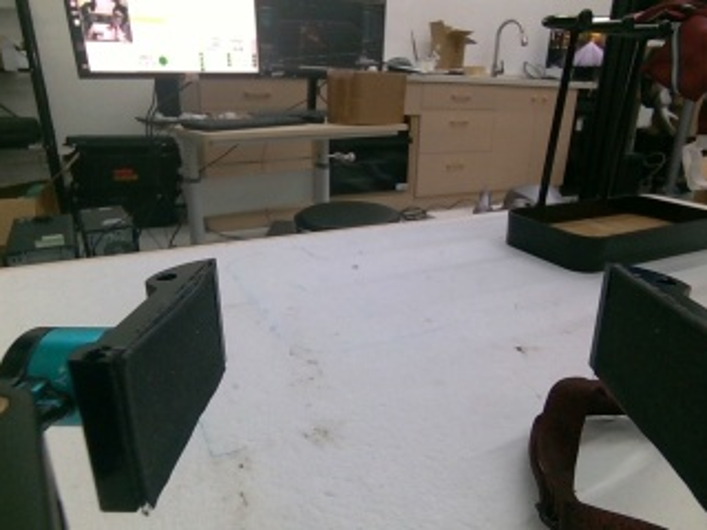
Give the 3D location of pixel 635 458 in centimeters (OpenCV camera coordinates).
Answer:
(11.2, 7.7, 18.8)

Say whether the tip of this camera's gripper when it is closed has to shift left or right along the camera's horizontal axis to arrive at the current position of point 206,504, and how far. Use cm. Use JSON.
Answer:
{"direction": "left", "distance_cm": 6.2}

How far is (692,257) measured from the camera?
1.369 ft

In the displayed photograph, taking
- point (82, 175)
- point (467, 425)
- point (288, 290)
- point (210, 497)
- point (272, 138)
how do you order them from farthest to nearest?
point (82, 175), point (272, 138), point (288, 290), point (467, 425), point (210, 497)

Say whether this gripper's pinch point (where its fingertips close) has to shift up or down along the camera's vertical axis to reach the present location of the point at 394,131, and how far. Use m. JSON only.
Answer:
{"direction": "up", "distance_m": 0.477}

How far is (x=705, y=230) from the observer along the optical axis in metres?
0.429

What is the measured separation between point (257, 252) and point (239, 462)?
245 millimetres

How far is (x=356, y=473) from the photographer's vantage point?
0.180 metres

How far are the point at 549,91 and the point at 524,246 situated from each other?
3241 mm

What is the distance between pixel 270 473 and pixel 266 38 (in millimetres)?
1859

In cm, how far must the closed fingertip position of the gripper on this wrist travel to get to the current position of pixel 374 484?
9.5

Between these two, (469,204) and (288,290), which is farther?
(469,204)

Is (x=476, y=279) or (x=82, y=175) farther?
(x=82, y=175)

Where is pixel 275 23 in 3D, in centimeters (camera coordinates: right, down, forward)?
(-29.0, -89.4, 176.8)

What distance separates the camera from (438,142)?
2987mm

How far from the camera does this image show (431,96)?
2861 mm

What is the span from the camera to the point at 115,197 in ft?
7.758

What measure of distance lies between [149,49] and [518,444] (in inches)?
64.73

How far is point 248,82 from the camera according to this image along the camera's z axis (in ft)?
7.895

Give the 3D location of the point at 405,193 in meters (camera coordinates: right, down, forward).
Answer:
(0.327, -0.453, 3.022)

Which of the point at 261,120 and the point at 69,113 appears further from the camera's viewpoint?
the point at 69,113

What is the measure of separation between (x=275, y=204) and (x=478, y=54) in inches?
78.58

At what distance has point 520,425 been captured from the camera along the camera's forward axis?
8.12 inches

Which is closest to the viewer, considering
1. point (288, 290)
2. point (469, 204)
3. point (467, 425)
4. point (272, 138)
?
point (467, 425)

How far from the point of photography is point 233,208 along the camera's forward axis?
1.936 meters

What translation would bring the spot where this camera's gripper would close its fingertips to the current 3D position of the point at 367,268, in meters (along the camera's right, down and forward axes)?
(0.000, -0.005, 0.269)

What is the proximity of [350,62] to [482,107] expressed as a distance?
4.588 ft
